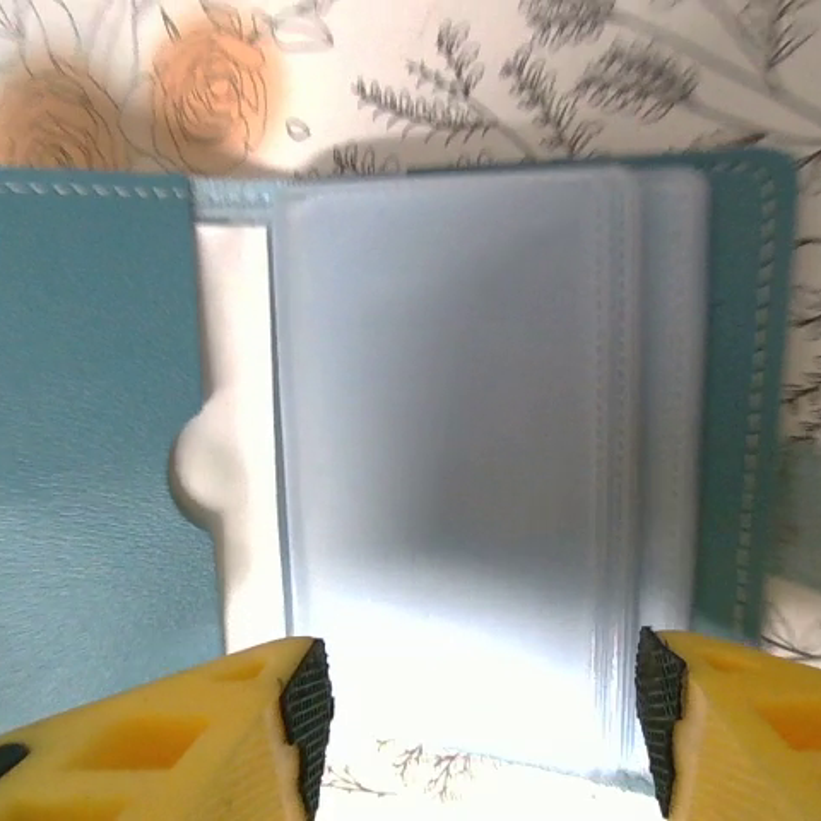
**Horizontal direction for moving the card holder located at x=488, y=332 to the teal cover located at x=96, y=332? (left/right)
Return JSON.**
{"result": "left"}

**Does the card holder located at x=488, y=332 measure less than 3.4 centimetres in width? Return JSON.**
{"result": false}

